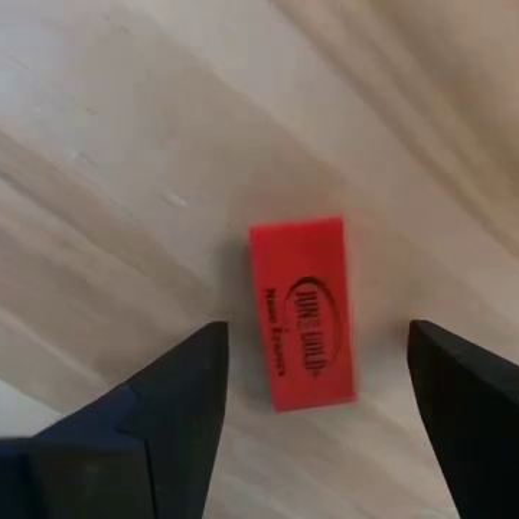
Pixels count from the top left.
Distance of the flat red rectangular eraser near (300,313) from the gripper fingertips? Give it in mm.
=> 13
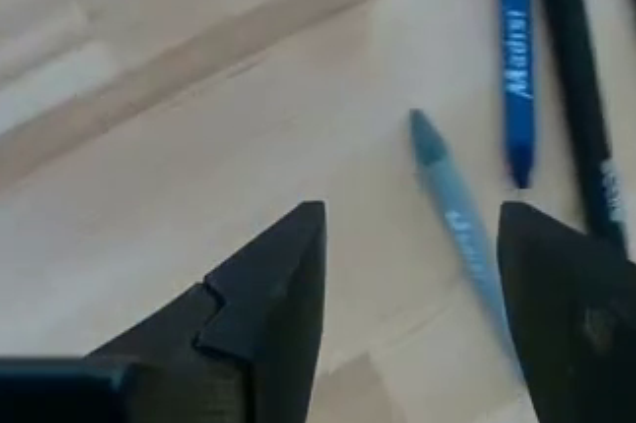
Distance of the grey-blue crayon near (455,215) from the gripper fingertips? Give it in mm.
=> 70
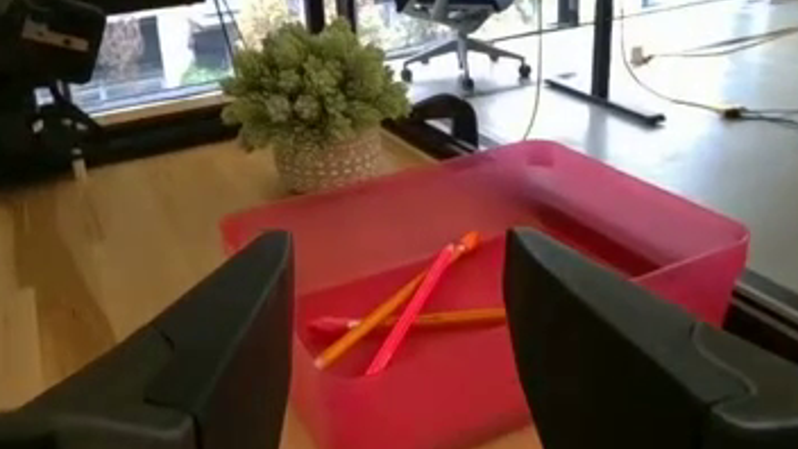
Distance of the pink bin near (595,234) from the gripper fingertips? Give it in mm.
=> 434
